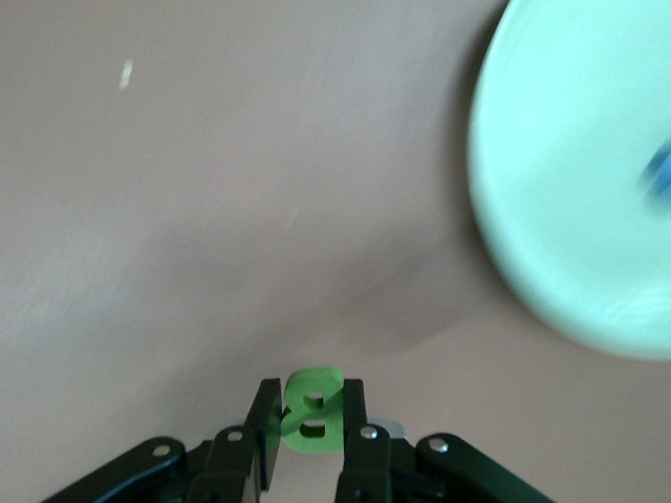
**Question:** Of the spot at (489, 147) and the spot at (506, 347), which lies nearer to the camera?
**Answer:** spot at (489, 147)

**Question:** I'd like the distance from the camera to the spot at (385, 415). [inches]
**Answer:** 8.5

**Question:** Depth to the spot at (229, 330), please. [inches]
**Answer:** 8.1

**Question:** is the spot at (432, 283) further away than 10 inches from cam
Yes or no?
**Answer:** no

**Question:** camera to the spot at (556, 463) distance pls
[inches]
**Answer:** 8.9

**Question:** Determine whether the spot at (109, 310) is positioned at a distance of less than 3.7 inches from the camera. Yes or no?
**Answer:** no

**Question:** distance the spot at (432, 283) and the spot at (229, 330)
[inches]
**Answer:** 4.2

